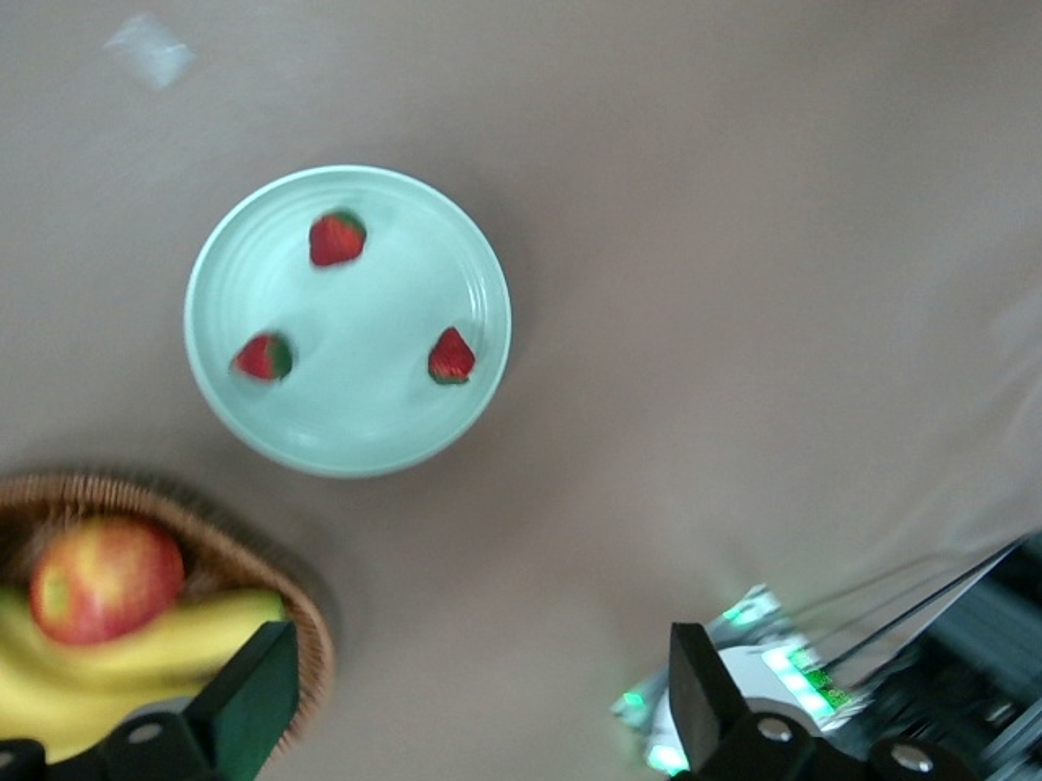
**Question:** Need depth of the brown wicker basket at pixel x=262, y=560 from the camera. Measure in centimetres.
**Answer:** 43.1 cm

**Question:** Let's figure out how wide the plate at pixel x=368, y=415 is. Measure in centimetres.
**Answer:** 20.1 cm

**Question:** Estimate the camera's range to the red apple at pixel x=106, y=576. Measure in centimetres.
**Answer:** 35.7 cm

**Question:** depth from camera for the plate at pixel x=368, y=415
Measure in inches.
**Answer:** 17.2 in

